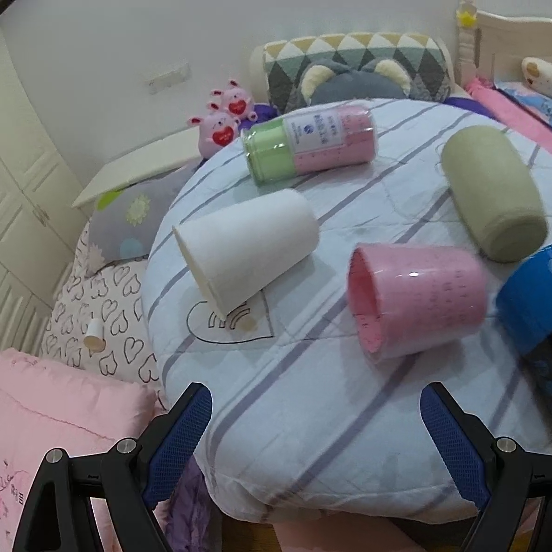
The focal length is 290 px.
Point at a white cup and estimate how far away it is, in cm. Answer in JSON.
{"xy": [246, 247], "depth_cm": 16.8}
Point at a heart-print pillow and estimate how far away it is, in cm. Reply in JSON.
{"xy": [106, 299], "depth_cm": 85.3}
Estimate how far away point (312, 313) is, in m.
0.20
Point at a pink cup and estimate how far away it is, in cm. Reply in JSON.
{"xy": [414, 301], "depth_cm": 13.2}
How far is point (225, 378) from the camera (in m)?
0.18
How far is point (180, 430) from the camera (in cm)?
8.1
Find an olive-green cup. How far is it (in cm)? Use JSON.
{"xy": [493, 191], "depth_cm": 16.5}
